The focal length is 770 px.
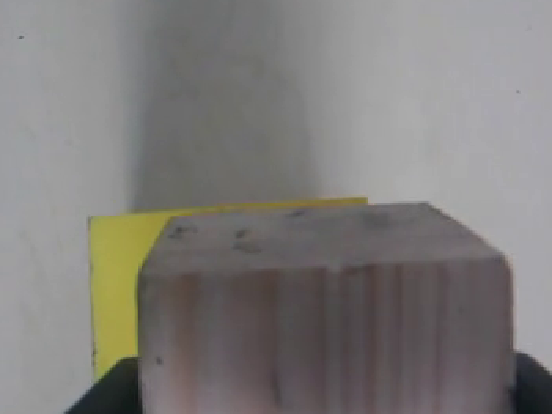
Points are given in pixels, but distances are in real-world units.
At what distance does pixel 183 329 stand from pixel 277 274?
0.043 ft

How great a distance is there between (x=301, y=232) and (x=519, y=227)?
223mm

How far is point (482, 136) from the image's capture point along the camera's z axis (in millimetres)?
322

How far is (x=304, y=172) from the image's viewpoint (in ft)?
1.032

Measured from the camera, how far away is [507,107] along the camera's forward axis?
1.067ft

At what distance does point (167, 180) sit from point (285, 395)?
8.80 inches

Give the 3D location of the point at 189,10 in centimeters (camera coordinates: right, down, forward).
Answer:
(-3.6, -8.2, 32.5)

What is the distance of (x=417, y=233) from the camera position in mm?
111

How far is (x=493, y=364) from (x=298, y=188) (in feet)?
0.722

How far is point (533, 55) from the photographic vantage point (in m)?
0.331

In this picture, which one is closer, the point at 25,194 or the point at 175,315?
the point at 175,315

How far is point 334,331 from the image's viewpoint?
9.4 centimetres

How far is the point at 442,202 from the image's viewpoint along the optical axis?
0.315 meters

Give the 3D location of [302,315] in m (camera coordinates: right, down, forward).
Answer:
(0.003, 0.013, 0.093)

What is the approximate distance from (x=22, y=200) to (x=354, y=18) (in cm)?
15.4

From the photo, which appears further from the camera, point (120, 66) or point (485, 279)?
point (120, 66)

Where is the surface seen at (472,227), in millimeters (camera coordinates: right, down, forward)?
(81, 8, 314)

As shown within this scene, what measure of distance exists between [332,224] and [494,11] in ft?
0.810

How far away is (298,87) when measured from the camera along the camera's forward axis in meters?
0.321

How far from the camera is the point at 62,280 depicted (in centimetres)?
30.1

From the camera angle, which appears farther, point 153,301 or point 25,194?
point 25,194
